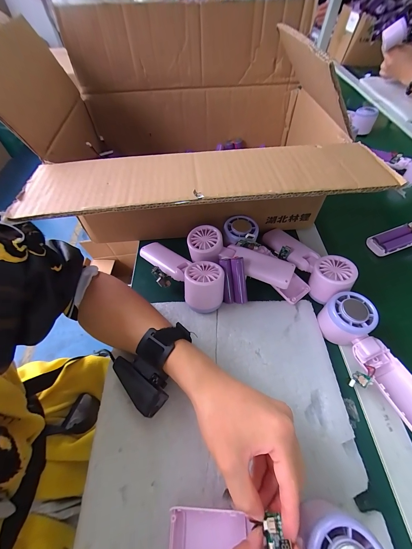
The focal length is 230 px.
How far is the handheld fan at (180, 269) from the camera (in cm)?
34.6
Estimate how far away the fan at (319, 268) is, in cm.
36.7
